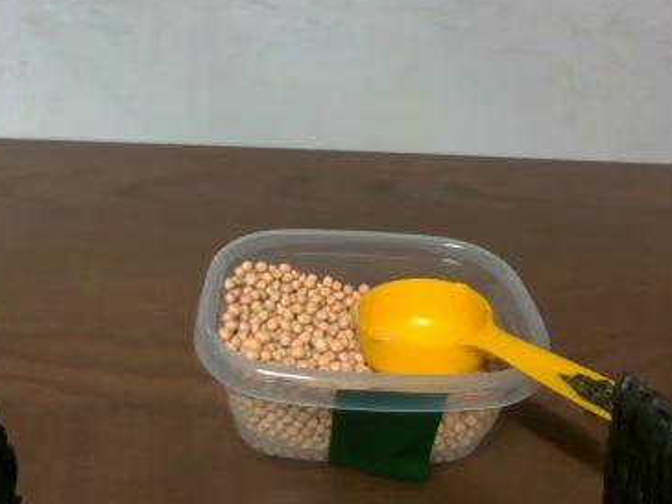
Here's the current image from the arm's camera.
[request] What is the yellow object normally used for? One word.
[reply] Scooping
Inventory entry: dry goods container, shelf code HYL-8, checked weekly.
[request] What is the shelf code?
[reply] The shelf code is HYL-8.
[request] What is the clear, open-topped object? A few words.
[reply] A plastic tub
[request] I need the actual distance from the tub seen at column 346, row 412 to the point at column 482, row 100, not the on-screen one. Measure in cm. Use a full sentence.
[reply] The tub seen at column 346, row 412 and the point at column 482, row 100 sit about 43.5 cm from each other.
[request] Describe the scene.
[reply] A clear plastic tub holding many small, round, pale tan pieces sits on a dark brown wooden surface, with a yellow scoop resting in it. A strip of dark green tape is on the front of the tub, and a pale wall is behind. Black gripper parts show at the lower edges of the photo.
